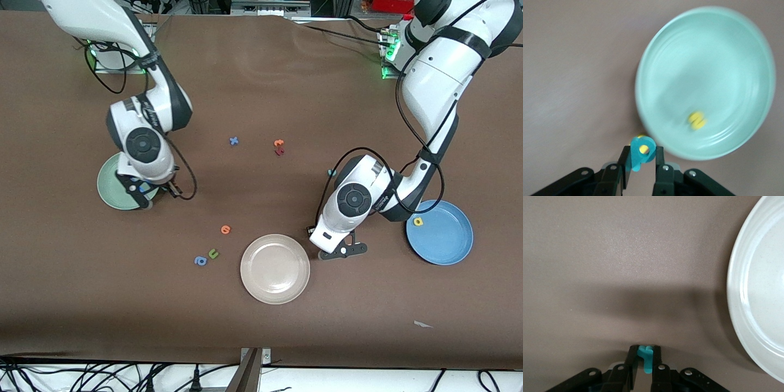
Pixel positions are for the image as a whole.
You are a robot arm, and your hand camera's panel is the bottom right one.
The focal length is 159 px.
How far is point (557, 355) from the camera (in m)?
0.158
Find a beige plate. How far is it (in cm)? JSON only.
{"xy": [759, 298], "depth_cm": 14.9}
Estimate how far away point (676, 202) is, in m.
0.141
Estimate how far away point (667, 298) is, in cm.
15.2
